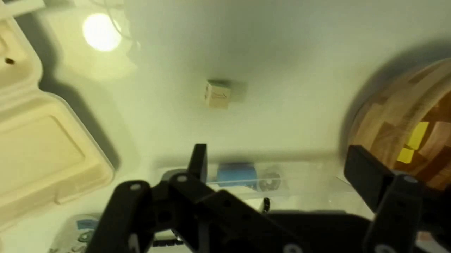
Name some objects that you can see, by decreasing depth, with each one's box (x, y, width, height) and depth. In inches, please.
clear plastic box: [207, 161, 165, 57], 20.0 in
blue cylindrical object: [217, 163, 40, 25], 16.7 in
wooden bowl: [349, 59, 102, 130], 14.0 in
white foam takeout container: [0, 18, 114, 213], 13.9 in
small wooden block: [205, 82, 26, 27], 13.8 in

